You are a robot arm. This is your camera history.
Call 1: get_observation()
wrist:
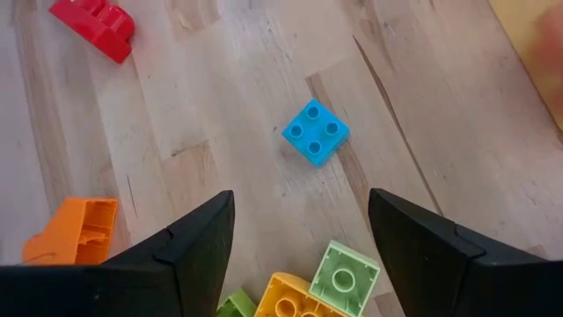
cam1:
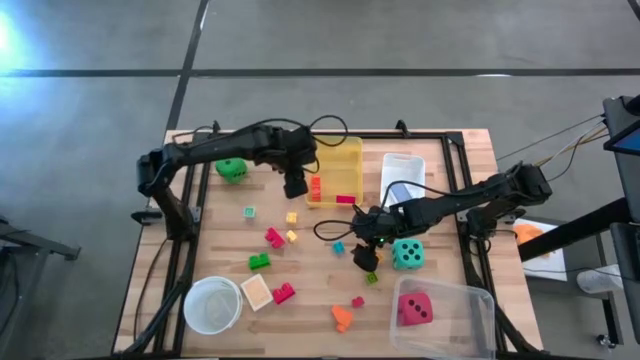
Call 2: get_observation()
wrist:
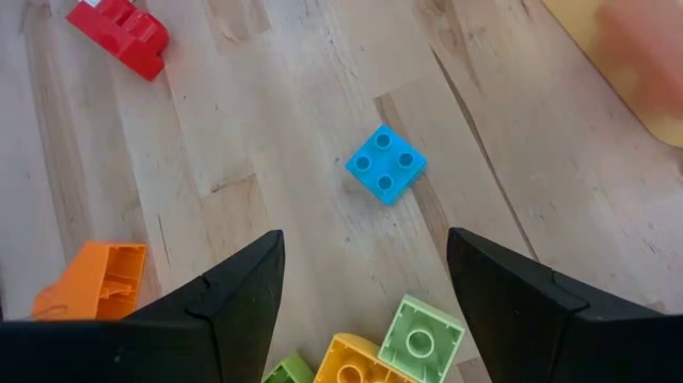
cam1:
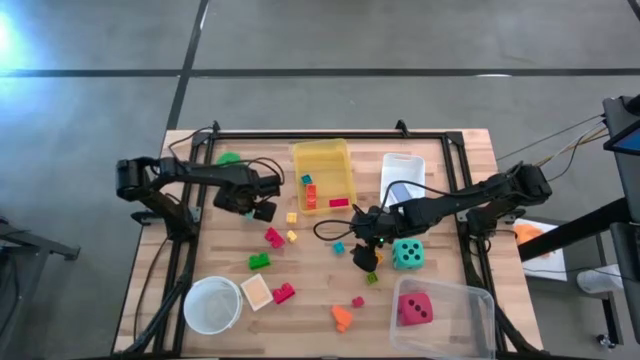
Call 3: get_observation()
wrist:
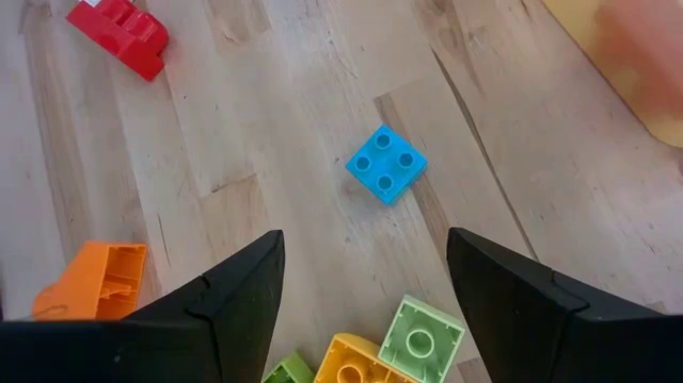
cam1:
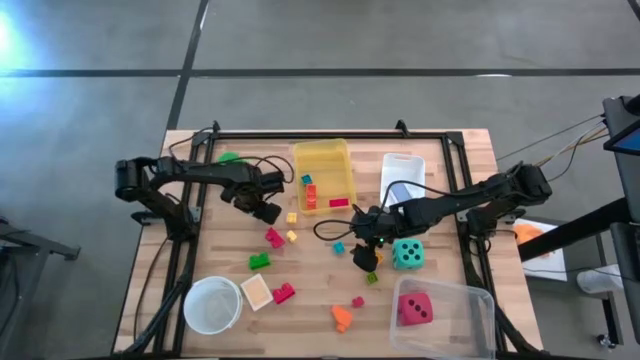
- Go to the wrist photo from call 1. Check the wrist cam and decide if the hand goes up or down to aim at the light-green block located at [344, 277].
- down
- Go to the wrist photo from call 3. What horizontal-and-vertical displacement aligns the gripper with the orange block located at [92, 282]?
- left 162 millimetres, down 71 millimetres
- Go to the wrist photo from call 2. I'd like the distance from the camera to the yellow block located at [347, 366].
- 173 millimetres
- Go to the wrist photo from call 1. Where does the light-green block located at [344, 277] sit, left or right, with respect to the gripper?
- right
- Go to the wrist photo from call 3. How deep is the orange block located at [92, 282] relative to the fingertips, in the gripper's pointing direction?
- 80 millimetres
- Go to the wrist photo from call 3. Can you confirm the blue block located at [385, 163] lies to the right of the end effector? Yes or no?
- yes
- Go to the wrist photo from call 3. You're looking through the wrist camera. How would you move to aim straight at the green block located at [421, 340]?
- right 29 millimetres, down 72 millimetres
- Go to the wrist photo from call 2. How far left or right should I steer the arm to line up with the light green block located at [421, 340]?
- right 29 millimetres
